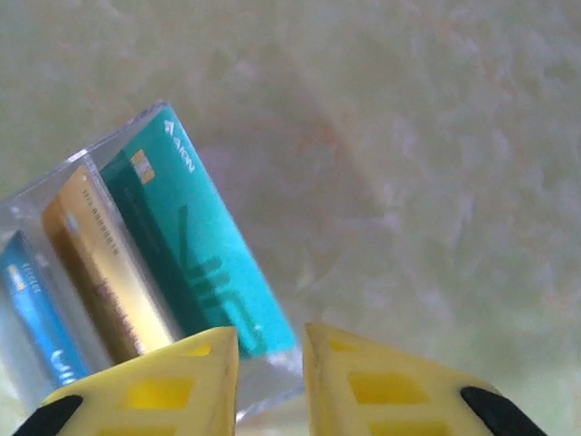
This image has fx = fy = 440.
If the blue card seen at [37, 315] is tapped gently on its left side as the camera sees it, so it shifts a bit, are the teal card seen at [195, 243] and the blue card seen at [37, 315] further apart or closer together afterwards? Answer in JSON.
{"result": "closer together"}

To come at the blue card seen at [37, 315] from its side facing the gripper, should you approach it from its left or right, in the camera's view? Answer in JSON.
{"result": "right"}

